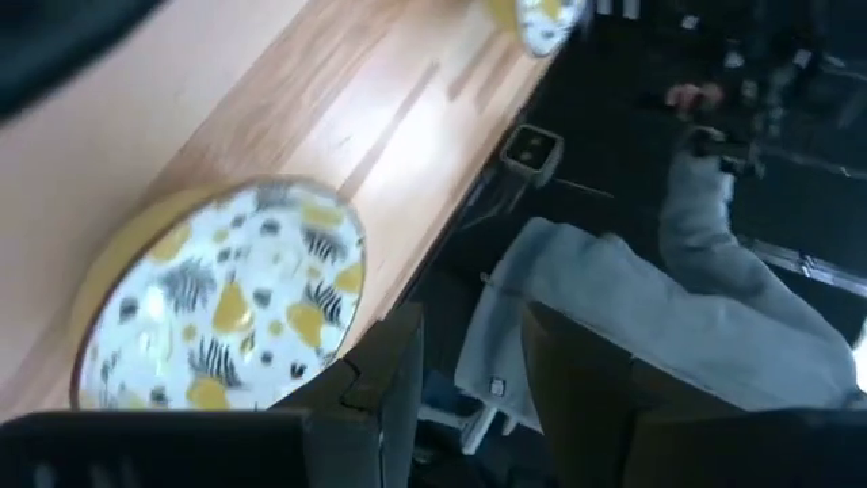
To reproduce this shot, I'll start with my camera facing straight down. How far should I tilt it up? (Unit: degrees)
64

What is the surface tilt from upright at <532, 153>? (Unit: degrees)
10

